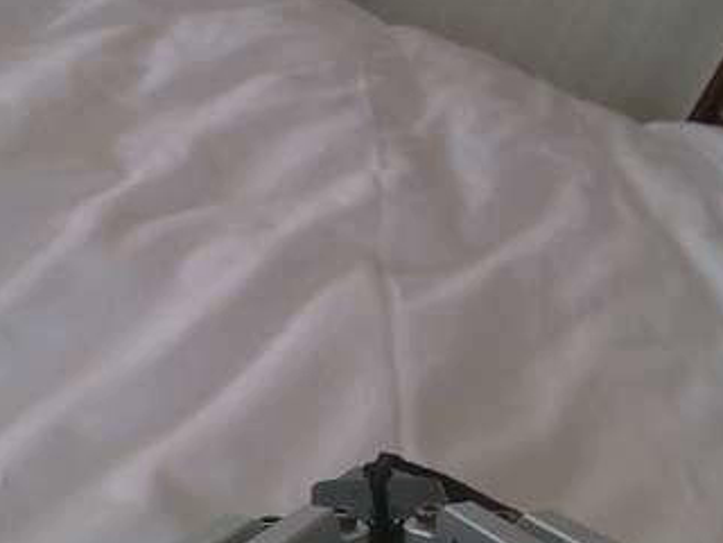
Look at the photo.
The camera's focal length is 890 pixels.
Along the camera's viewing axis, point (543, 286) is 0.691 m out.
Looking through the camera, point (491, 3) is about 3.351 m away.
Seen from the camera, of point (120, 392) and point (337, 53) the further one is point (337, 53).
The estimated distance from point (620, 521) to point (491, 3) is 3.118 m.
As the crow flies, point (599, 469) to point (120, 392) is 0.266 m.
